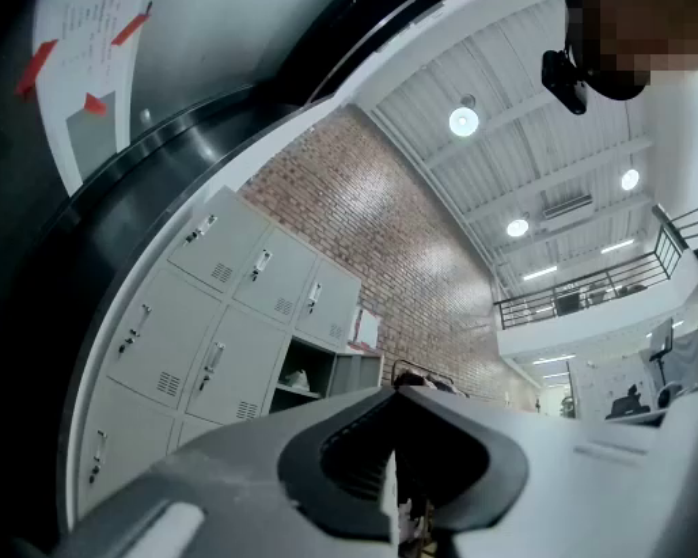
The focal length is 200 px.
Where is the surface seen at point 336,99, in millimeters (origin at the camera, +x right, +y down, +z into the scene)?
(-242, -2200, 2079)

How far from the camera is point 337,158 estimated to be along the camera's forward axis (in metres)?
2.151

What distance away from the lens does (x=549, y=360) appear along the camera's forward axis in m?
3.204

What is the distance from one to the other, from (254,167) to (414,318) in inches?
77.91

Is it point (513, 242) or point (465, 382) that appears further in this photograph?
point (513, 242)

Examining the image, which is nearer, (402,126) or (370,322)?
(370,322)

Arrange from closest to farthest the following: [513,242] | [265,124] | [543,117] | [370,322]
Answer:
1. [265,124]
2. [370,322]
3. [543,117]
4. [513,242]

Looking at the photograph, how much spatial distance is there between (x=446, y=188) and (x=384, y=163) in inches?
75.70

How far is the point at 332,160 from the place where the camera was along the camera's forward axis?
2.083 meters

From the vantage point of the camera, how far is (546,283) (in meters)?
4.342

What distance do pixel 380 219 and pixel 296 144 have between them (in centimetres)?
118.7

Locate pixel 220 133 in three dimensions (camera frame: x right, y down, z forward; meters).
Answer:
(-0.568, -0.607, 0.720)

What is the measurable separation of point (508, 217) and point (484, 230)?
0.666m

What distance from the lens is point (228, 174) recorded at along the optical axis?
1.016 metres

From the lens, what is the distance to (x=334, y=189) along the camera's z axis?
6.412 feet

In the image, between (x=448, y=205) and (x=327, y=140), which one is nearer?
(x=327, y=140)

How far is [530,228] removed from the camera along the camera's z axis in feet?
11.897

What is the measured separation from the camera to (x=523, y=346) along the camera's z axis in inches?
118.48

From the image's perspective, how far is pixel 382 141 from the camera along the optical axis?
9.986 ft

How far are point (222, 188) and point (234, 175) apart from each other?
32.5 cm

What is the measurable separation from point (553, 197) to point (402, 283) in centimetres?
435.6

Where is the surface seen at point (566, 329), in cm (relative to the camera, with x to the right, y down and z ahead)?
(397.5, 96.4, 246.1)

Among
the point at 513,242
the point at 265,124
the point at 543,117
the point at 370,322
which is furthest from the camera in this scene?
the point at 513,242
